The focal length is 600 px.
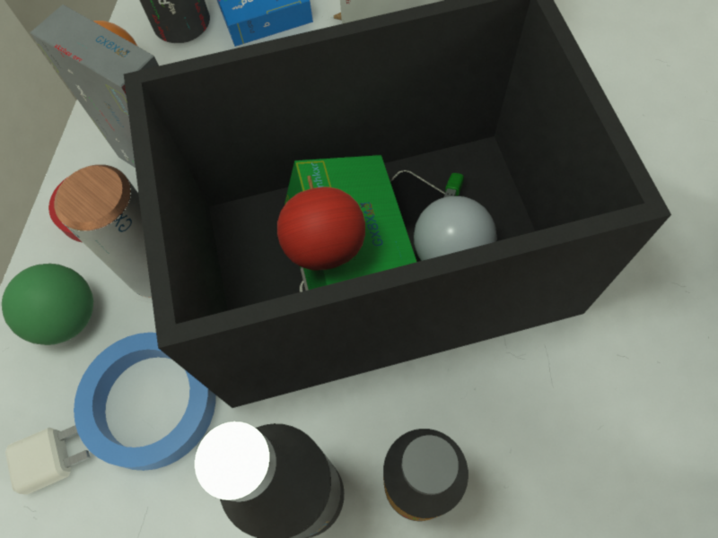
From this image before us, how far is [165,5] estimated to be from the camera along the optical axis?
23.29 inches

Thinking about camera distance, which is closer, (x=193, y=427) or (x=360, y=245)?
(x=360, y=245)

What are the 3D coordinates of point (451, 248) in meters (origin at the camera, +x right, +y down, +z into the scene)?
(0.071, -0.015, 0.459)

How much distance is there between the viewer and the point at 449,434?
46.6 centimetres

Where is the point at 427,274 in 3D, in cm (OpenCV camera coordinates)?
(3.9, 0.3, 33.8)

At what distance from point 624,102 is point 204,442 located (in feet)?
1.722

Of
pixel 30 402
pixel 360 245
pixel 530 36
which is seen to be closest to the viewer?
pixel 360 245

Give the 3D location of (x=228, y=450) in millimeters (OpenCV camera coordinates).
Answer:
(-53, 74, 244)

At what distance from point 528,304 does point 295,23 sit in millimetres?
402

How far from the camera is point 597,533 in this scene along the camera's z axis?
43.4cm

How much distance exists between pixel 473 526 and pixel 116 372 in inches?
12.00

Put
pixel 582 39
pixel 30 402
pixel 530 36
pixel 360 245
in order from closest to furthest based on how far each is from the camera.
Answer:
pixel 360 245, pixel 530 36, pixel 30 402, pixel 582 39

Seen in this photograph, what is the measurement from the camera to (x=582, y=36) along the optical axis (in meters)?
0.623

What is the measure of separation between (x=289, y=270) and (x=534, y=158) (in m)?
0.227

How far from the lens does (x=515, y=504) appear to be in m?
0.444

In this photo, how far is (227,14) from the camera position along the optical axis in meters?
0.617

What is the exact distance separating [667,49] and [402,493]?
52.8 cm

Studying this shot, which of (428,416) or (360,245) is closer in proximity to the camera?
(360,245)

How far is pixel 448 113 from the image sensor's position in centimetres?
52.2

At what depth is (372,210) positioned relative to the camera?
47.2 centimetres

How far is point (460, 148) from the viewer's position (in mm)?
570

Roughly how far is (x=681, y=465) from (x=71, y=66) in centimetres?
54.5

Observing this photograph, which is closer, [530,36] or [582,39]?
[530,36]
